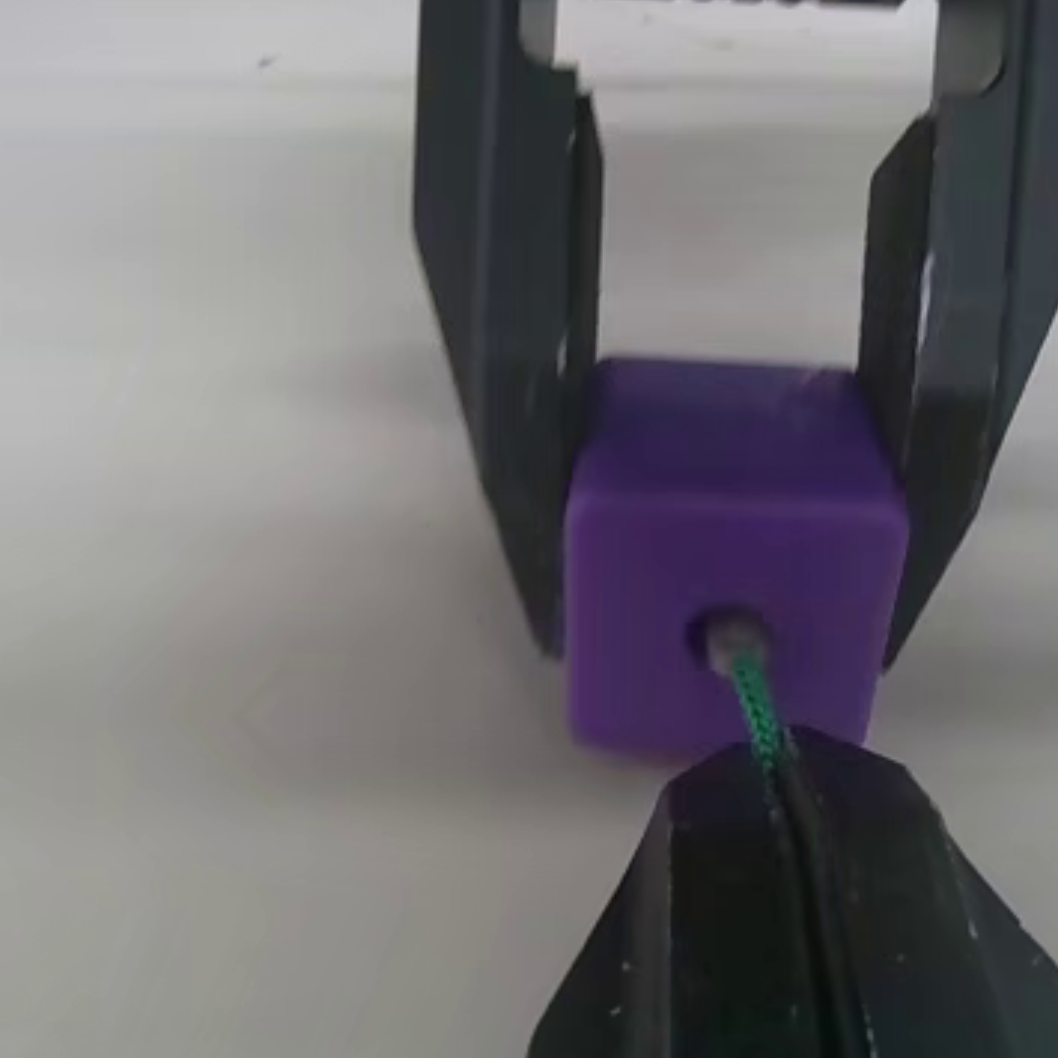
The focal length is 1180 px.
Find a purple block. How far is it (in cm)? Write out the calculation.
Position in the image: (737, 490)
Edge pixels: (567, 554), (898, 567)
Span in the image = √((898 − 567)² + (567 − 554)²) = 331 px
Actual span ≈ 2.9 cm
Distance = focal length × actual span / span in the image = 1180 × 2.9 / 331 = 10.3 cm
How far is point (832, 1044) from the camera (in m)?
0.060
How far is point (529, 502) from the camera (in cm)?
10.6
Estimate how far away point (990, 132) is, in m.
0.092
